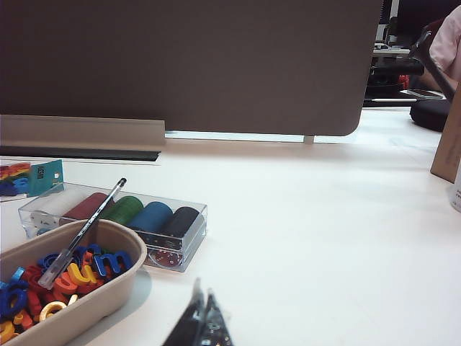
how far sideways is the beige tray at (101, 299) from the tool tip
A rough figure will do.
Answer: Around 10 centimeters to the left.
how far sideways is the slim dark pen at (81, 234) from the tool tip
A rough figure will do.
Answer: Around 15 centimeters to the left.
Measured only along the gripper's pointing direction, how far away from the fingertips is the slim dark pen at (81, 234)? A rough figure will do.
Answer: The slim dark pen at (81, 234): 18 centimeters.
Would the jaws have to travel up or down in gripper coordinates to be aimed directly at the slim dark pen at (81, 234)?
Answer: Shift down.
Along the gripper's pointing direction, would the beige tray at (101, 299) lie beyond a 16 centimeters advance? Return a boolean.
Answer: false
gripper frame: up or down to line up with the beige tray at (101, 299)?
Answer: The gripper should go down.
